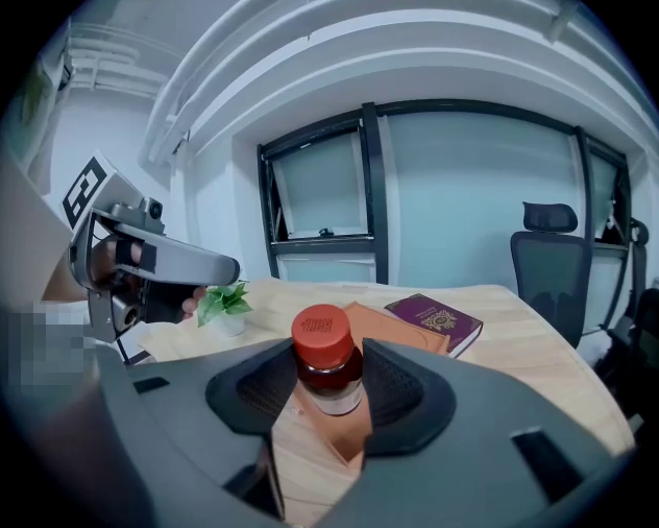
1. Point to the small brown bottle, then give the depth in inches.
column 326, row 361, 3.5 inches
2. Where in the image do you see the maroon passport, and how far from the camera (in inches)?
column 436, row 317, 13.7 inches
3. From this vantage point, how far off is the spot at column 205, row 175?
roughly 42.9 inches
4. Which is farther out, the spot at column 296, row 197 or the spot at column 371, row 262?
the spot at column 296, row 197
